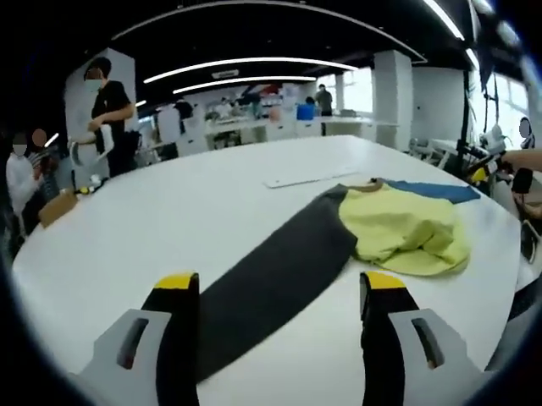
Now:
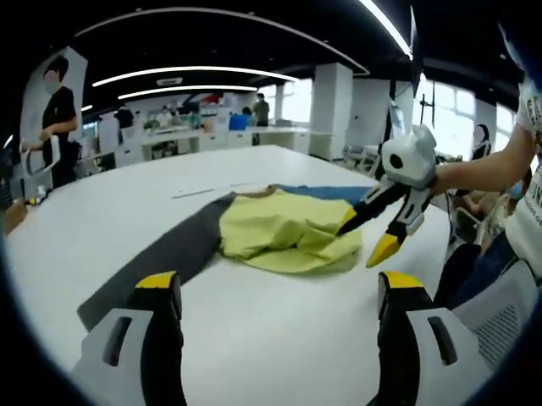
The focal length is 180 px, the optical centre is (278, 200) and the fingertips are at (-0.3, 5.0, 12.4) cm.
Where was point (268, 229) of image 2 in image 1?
[398, 228]
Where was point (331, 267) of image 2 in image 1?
[452, 270]
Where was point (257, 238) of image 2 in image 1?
[389, 239]
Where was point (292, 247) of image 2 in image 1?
[419, 248]
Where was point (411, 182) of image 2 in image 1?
out of view
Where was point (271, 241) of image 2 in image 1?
[403, 242]
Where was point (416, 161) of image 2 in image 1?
out of view
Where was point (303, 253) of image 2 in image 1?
[429, 255]
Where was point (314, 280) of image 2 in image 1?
[439, 283]
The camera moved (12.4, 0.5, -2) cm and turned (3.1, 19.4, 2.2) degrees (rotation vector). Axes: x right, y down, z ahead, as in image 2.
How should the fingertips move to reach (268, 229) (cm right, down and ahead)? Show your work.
In image 1: (398, 228)
Lens distortion: too large to triangulate
Estimated depth ≈ 30.8 cm
Right of the camera = (x − centre x) × depth / focal length = (268 − 278) × 30.8 / 180 = -1.7 cm
Down from the camera = (y − centre y) × depth / focal length = (229 − 200) × 30.8 / 180 = 5.0 cm
From the fingertips = (right, down, depth) − fingertips = (-1.7, 5.0, 30.8) − (-0.3, 5.0, 12.4) = (-1.4, 0.0, 18.4) cm
Would the fingertips close on that exact spot? no
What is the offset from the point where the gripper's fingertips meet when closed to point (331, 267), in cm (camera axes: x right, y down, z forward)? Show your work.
In image 1: (452, 270)
Lens distortion: too large to triangulate
Estimated depth ≈ 25.3 cm
Right of the camera ≈ 8.1 cm
Down from the camera ≈ 10.3 cm
From the fingertips = (right, down, depth) − fingertips = (8.1, 10.3, 25.3) − (-0.3, 5.0, 12.4) = (8.4, 5.3, 12.9) cm
Would the fingertips close on that exact spot? no
